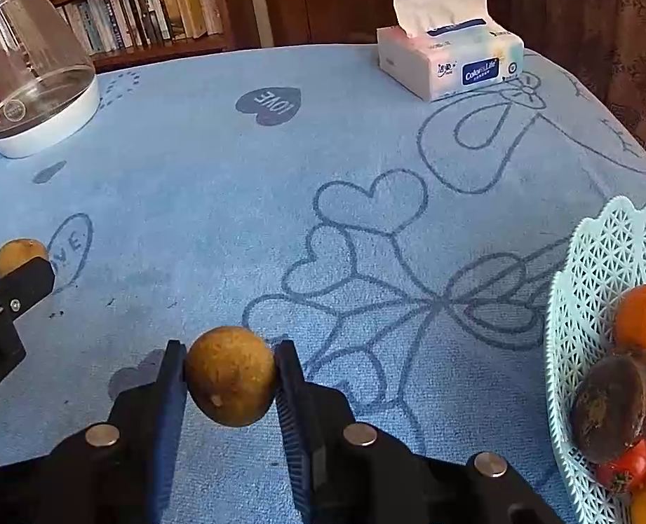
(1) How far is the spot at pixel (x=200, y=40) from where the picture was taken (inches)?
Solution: 44.7
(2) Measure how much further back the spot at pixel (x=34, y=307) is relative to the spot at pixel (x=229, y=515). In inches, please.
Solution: 2.9
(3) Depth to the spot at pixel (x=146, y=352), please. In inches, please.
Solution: 8.3
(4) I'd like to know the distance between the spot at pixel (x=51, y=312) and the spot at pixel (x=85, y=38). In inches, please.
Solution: 54.7
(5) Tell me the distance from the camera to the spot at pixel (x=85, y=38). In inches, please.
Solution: 46.2
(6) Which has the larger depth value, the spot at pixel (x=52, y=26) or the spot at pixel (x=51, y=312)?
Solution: spot at pixel (x=52, y=26)
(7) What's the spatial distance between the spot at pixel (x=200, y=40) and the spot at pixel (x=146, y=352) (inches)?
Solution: 47.1
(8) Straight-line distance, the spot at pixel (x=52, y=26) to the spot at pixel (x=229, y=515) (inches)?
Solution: 18.0
